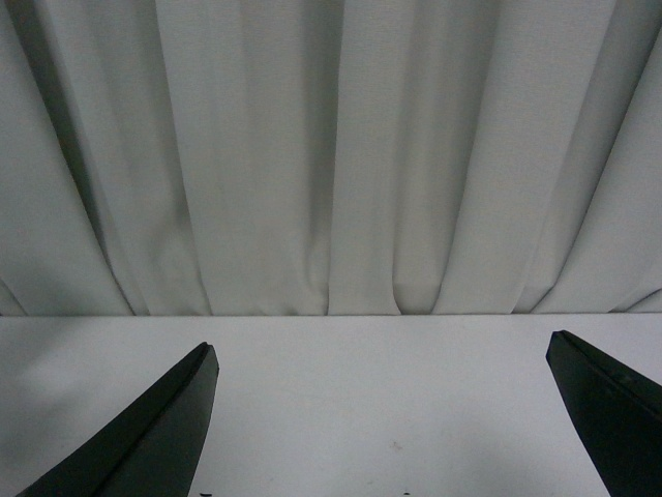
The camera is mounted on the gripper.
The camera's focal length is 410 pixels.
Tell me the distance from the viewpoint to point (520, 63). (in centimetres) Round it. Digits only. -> 31
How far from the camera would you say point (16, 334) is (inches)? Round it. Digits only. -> 19
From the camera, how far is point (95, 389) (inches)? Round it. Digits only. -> 17
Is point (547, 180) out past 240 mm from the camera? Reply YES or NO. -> YES
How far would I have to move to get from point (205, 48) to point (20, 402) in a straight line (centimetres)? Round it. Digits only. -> 39
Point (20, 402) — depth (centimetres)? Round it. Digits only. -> 41
